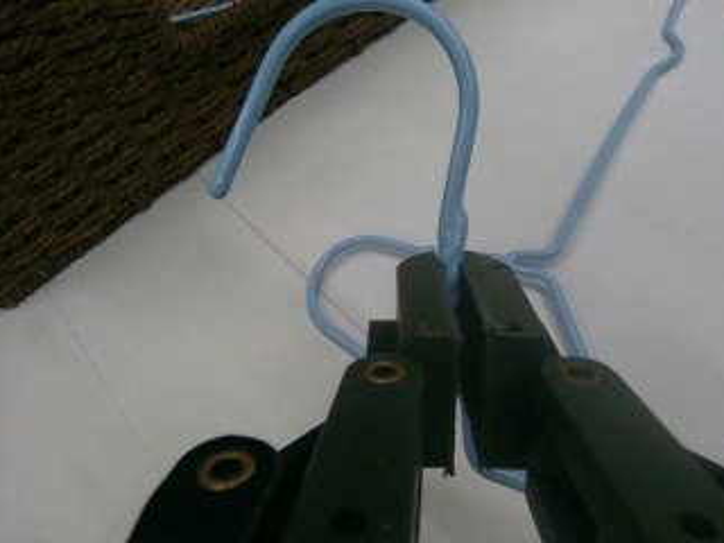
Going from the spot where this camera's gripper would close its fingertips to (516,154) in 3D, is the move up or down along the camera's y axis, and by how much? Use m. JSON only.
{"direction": "up", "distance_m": 0.063}

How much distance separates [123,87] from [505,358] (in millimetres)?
218

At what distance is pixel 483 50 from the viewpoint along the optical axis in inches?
10.86

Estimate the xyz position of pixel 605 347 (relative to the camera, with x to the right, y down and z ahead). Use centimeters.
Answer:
(9.1, 2.8, 17.6)

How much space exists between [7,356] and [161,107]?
13.4 centimetres

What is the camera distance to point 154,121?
24.5cm

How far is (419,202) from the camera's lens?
23.0cm

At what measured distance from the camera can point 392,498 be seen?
0.05 m

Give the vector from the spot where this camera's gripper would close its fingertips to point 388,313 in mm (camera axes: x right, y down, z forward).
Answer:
(-7, 11, 93)

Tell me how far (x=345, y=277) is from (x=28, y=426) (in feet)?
0.47

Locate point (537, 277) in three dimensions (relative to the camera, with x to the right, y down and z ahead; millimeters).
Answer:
(71, 2, 195)

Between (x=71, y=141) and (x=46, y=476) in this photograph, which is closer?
(x=46, y=476)

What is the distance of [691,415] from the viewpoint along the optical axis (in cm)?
15.8

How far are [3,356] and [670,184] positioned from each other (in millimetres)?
309

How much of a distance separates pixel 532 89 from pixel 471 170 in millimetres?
64

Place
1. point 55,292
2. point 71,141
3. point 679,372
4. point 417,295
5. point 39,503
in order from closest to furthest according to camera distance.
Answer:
point 417,295, point 679,372, point 39,503, point 71,141, point 55,292

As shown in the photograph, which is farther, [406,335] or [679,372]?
[679,372]

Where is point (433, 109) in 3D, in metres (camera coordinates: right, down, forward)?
(0.038, -0.086, 0.260)

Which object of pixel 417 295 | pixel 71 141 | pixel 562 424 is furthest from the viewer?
pixel 71 141

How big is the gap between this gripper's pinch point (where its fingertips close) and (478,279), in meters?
0.02

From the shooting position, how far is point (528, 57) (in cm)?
26.5

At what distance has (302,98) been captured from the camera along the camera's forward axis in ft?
0.94

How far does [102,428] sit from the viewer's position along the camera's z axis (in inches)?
8.12

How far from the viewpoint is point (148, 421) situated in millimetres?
203

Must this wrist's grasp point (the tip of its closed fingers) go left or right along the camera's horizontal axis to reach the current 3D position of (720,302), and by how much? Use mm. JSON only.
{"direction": "right", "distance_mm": 117}

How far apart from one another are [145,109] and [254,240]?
0.08 metres

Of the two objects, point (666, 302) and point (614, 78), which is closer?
point (666, 302)
